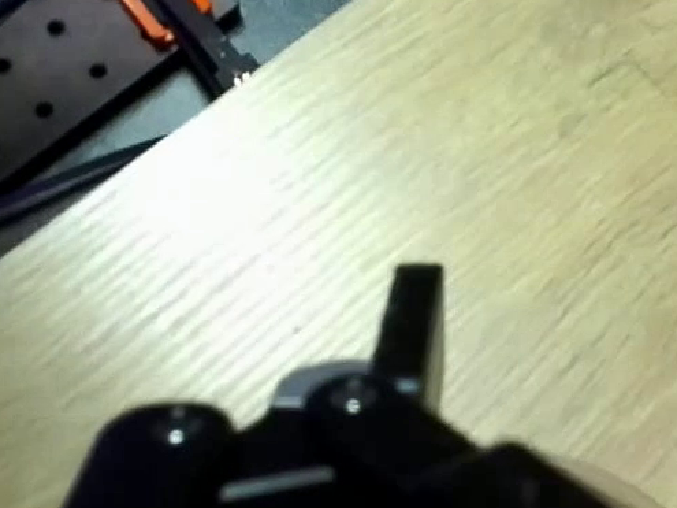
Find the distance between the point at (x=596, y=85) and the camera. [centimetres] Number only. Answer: 31.1
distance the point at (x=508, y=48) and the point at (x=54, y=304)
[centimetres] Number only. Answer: 15.3
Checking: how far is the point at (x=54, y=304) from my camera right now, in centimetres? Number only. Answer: 28.7
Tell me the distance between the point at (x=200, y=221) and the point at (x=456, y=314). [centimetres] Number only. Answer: 7.7
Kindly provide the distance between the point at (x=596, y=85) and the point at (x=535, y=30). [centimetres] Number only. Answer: 2.7
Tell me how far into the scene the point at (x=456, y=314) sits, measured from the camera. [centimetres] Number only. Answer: 28.8
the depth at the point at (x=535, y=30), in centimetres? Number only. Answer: 31.6
